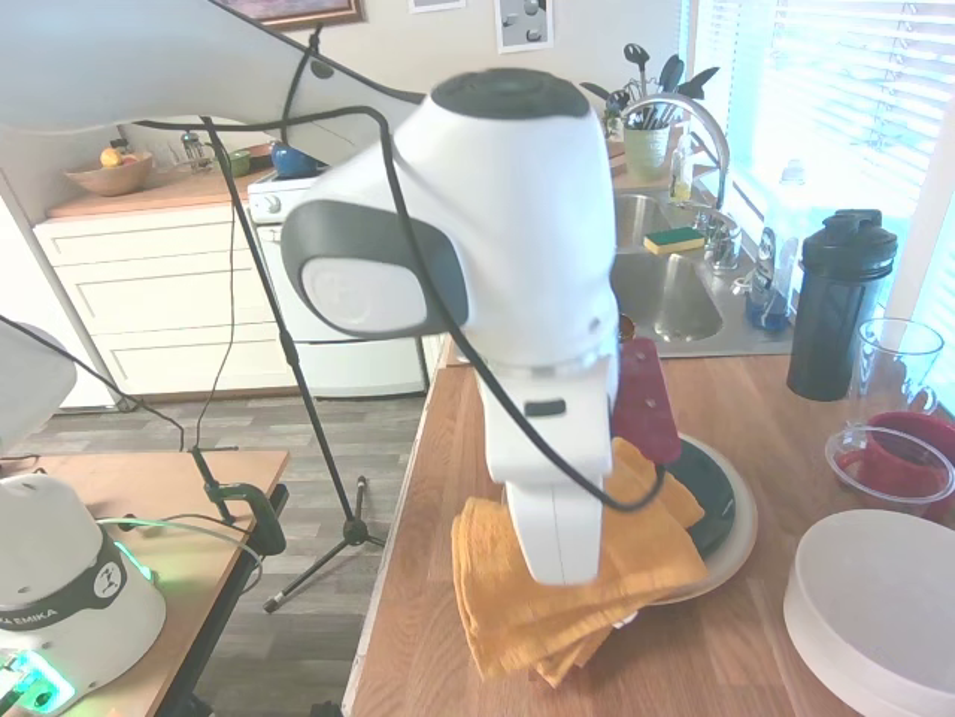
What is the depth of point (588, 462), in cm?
28.6
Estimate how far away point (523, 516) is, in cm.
30.5
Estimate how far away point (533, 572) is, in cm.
32.6
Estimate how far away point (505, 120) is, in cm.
23.5
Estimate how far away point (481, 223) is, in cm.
26.0
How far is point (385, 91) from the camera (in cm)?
37.6
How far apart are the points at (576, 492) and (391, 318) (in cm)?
13.1
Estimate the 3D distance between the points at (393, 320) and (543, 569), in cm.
16.2
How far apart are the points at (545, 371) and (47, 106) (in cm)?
29.6
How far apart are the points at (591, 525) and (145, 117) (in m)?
0.355
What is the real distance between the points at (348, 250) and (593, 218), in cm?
11.5
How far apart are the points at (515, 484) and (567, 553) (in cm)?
4.8
